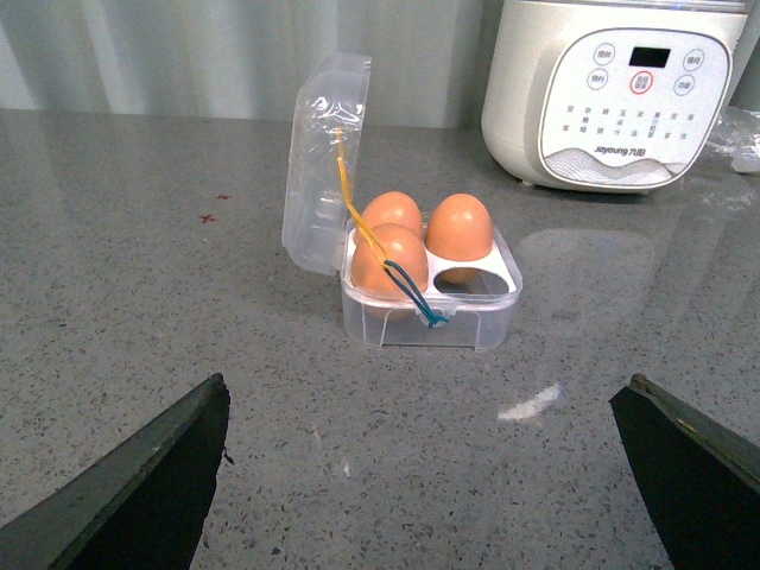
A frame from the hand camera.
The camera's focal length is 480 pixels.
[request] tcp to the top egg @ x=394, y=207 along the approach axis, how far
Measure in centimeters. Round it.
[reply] 19
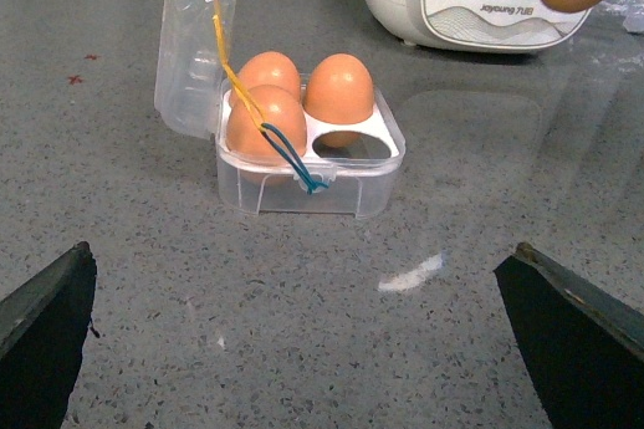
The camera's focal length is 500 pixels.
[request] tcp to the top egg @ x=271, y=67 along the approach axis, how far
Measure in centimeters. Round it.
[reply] 20
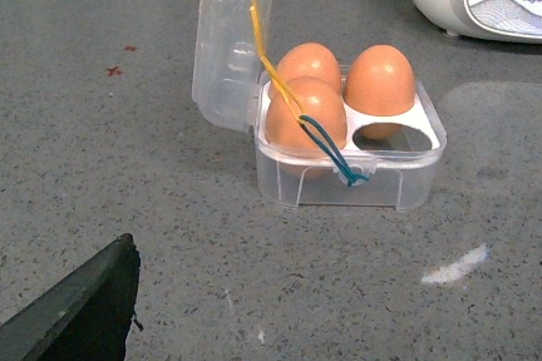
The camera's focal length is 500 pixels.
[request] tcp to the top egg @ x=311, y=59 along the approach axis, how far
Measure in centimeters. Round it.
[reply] 19
